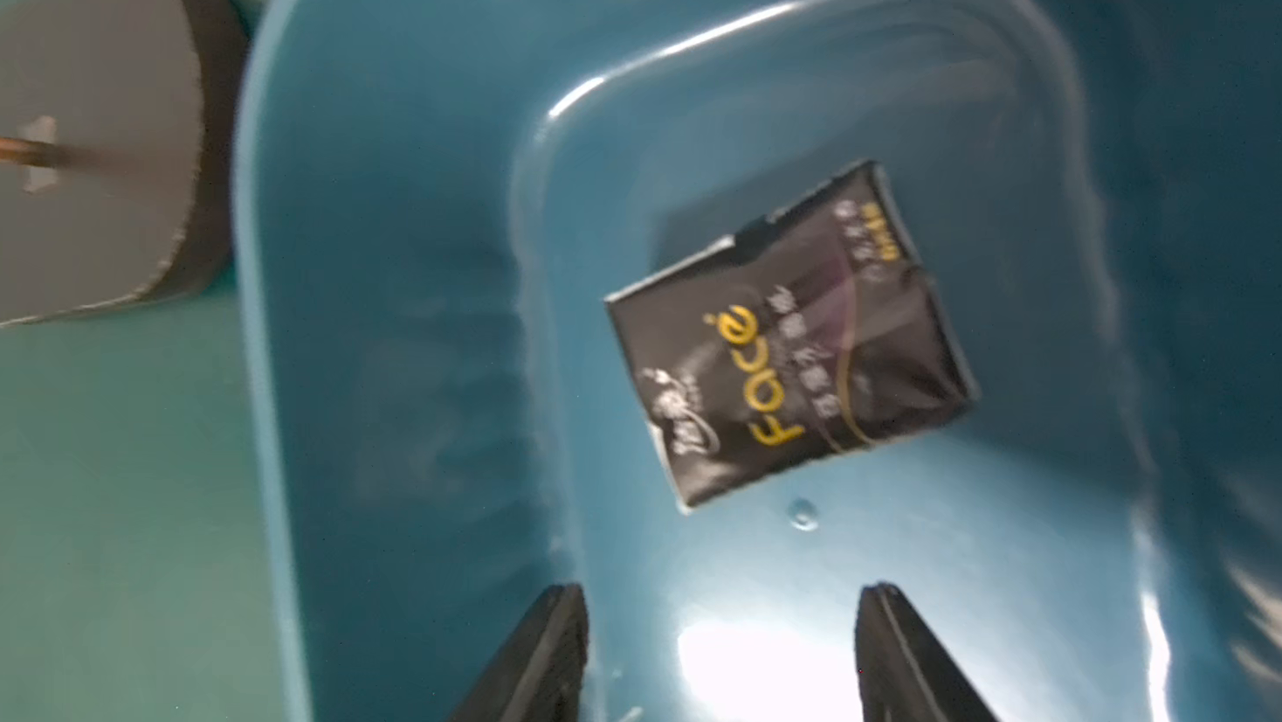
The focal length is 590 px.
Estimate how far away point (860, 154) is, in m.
0.130
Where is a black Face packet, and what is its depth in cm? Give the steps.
Pixel: (789, 345)
Edge pixels: (642, 401), (931, 280)
Apparent size = sqrt((931 - 642)^2 + (401 - 280)^2) = 313 px
Actual size ≈ 6.1 cm
Distance = focal length * actual size / apparent size = 590 * 6.1 / 313 = 11.5 cm
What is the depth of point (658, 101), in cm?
15.1
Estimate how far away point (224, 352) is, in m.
0.229
